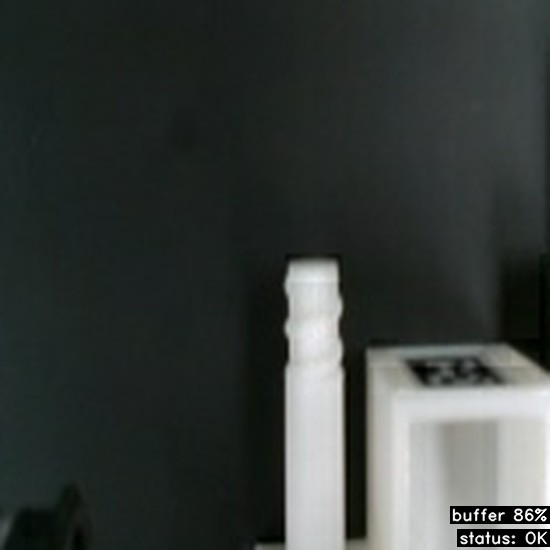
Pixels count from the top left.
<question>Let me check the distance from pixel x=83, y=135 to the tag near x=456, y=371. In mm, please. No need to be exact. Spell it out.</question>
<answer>One hundred two millimetres</answer>
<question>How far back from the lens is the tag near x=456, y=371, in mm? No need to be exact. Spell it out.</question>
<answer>One hundred thirty-seven millimetres</answer>
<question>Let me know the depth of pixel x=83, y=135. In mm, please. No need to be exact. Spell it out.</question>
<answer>One hundred forty-eight millimetres</answer>
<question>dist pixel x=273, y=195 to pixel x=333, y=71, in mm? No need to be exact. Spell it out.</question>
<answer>Twenty-five millimetres</answer>
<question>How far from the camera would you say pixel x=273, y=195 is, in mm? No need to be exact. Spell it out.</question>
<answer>One hundred fifty-one millimetres</answer>
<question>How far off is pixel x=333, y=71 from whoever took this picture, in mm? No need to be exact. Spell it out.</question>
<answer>One hundred forty-nine millimetres</answer>
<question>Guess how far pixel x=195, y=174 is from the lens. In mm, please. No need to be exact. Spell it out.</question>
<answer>One hundred fifty millimetres</answer>
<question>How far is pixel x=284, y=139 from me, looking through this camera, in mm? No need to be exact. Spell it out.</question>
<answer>One hundred fifty millimetres</answer>
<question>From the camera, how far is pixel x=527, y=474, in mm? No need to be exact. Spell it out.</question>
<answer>One hundred thirty-six millimetres</answer>
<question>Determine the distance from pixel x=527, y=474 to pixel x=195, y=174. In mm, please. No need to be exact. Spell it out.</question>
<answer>Ninety-four millimetres</answer>
